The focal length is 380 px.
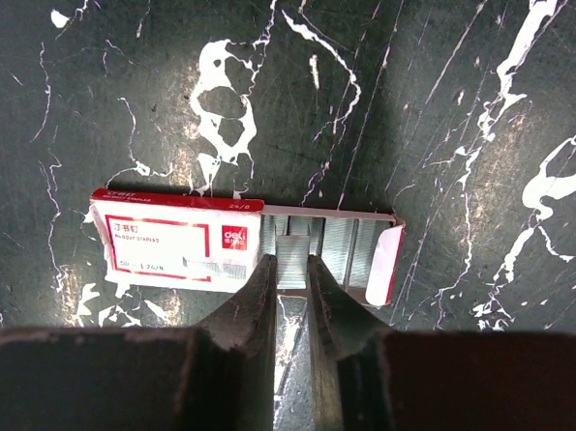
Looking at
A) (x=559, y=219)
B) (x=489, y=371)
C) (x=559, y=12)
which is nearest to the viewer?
(x=489, y=371)

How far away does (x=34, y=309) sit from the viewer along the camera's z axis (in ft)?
0.63

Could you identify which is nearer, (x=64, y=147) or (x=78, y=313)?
(x=64, y=147)

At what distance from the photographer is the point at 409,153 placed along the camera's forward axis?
0.463 feet

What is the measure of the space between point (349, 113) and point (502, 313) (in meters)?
0.11

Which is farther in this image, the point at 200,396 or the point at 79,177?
the point at 79,177

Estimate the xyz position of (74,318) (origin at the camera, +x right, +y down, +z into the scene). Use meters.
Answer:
(-0.107, 0.052, 0.191)

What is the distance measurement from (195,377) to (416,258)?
0.14 m

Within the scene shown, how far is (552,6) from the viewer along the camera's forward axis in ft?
0.39

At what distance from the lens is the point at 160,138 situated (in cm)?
14.8

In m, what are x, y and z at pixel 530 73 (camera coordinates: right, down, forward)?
(0.083, -0.048, 0.126)

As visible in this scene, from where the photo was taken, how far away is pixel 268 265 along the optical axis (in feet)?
0.43

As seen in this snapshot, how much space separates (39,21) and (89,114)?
0.110ft

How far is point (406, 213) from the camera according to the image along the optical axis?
15.1 centimetres

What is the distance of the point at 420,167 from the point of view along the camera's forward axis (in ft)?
0.47

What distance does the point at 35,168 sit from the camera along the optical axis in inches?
6.25

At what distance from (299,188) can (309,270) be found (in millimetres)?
38

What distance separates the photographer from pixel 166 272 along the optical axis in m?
0.16

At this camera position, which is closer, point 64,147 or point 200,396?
point 200,396

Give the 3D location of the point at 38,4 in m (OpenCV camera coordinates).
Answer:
(-0.086, -0.073, 0.133)

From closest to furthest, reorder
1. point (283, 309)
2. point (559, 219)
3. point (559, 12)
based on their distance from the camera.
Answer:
point (559, 12) < point (559, 219) < point (283, 309)

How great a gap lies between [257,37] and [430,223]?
96 mm

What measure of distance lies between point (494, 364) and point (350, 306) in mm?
63
